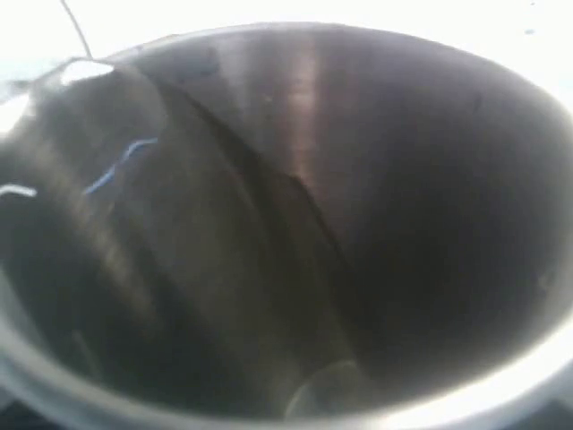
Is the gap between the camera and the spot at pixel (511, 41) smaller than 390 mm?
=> no
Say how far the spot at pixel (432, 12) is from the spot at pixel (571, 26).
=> about 151 mm
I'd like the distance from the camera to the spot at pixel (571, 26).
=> about 489 mm
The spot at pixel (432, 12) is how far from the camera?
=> about 549 mm
